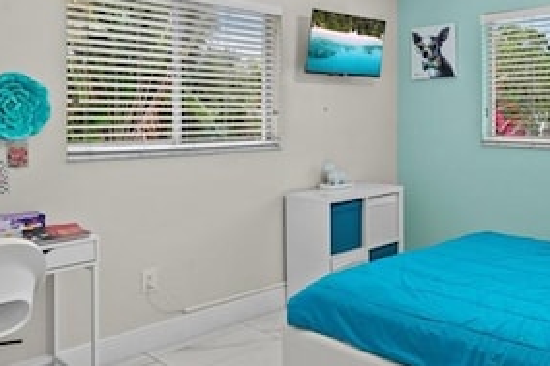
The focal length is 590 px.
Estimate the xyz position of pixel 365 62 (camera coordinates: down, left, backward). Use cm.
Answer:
(-92, -69, -438)

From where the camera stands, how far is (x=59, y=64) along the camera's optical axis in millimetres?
3236

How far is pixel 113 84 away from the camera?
11.3 ft

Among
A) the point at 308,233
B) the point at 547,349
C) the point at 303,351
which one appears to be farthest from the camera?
the point at 308,233

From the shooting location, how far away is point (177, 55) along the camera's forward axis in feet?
11.9

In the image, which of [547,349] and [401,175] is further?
[401,175]

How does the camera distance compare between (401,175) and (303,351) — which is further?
(401,175)

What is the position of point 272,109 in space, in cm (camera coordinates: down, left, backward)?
(-51, 0, -409)

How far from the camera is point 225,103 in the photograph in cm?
389

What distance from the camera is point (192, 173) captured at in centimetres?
374

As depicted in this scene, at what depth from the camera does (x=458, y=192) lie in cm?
439

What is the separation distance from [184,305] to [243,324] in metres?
0.42

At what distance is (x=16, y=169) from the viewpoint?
3144 mm

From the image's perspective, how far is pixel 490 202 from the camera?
4157 millimetres

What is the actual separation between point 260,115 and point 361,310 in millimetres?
1940

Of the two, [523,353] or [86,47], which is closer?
[523,353]

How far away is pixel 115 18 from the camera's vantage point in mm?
3390

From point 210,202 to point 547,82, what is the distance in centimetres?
239

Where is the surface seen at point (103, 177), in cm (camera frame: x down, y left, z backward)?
(-5, 89, -342)

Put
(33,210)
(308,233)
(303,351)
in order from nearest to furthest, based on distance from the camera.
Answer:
(303,351) → (33,210) → (308,233)

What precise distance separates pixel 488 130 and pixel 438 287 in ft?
6.75

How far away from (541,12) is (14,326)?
11.3ft

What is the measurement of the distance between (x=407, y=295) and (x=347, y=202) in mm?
1652
